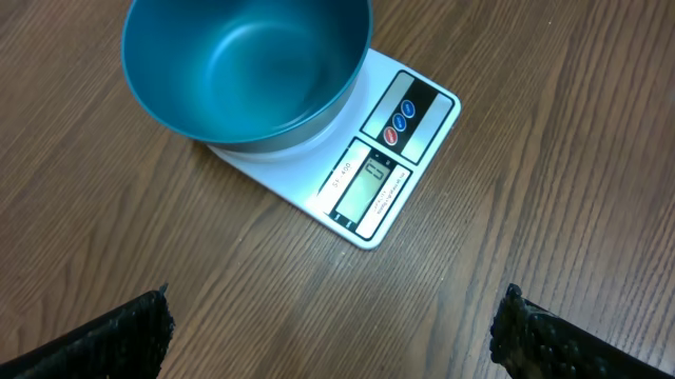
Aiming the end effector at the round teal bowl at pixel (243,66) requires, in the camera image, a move up.
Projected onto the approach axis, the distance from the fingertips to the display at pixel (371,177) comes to 0.182 m.
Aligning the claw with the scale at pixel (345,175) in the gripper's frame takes 0.006 m to the right and 0.039 m down.
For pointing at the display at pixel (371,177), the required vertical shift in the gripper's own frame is down.
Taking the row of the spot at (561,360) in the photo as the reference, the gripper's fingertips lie above it.
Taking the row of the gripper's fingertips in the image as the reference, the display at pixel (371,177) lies above it.
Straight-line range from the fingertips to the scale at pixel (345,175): 0.187 m.
